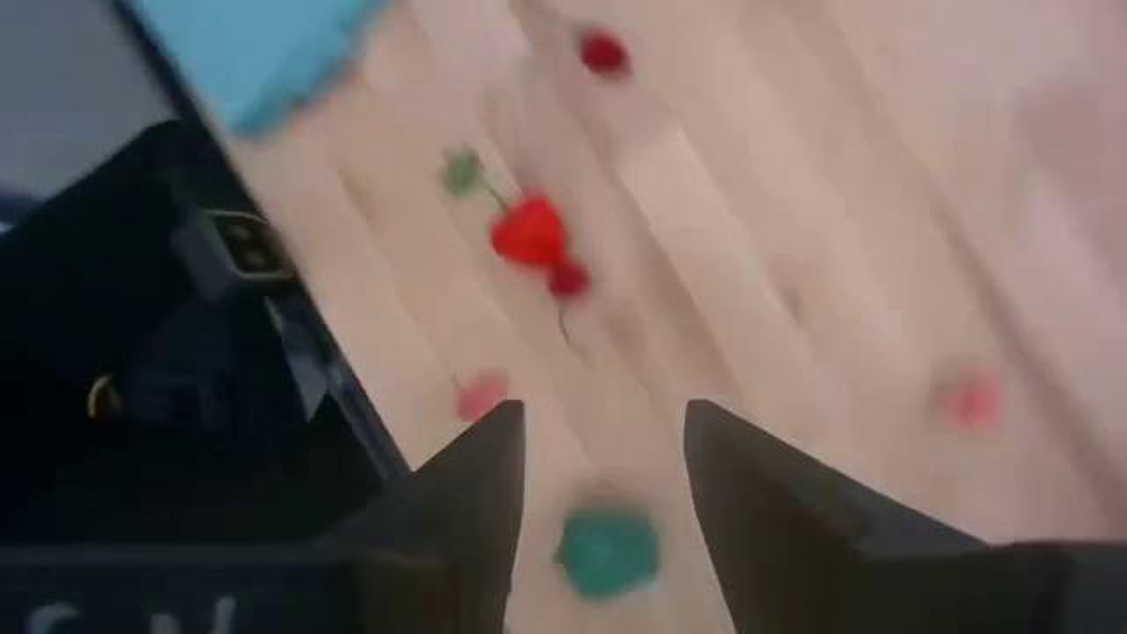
Query: If the image is covered over from the top downward, is the red berry at [604, 55] hidden before the red strawberry at [530, 236]?
Result: Yes
Query: Moving your eyes downward from the top of the picture, which do you hit first: the red strawberry at [530, 236] or the red berry at [604, 55]?
Result: The red berry
